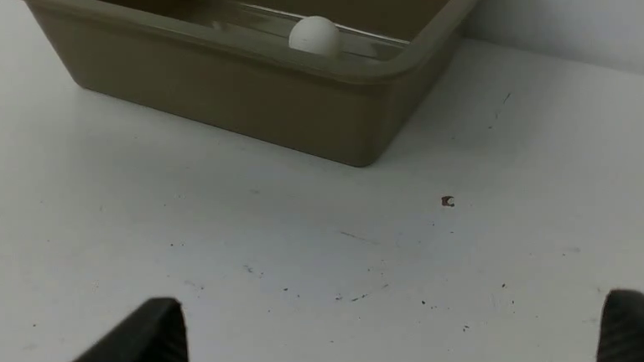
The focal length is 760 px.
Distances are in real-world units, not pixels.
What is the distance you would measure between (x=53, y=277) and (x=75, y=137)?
0.436 ft

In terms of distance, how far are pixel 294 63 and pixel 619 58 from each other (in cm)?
30.8

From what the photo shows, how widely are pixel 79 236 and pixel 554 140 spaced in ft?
1.03

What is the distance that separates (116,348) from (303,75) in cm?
35.0

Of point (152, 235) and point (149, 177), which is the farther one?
point (149, 177)

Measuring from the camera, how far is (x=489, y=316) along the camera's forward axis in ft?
1.29

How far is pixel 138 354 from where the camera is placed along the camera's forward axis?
0.319 ft

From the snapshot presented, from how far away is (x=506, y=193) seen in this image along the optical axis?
18.64 inches

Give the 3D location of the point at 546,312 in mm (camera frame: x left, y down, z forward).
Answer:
(-118, 69, 396)

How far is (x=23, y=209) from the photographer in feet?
1.54

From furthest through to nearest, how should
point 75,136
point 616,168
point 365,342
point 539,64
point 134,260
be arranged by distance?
point 539,64 > point 75,136 > point 616,168 > point 134,260 > point 365,342

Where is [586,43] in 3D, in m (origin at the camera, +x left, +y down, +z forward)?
(-0.214, -0.112, 0.601)

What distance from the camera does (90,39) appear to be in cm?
52.0

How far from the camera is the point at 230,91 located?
1.604 feet

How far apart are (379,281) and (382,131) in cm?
10.2

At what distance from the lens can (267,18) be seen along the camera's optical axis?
0.66 meters

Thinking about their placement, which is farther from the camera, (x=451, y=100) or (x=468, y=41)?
(x=468, y=41)

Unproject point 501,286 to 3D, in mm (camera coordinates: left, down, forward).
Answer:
(-98, 57, 412)

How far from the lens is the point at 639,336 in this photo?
10.1 cm

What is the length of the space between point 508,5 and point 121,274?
37.5cm

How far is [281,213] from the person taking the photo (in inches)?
18.21

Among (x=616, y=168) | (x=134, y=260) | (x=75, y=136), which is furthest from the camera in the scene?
(x=75, y=136)

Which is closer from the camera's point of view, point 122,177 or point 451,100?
point 122,177
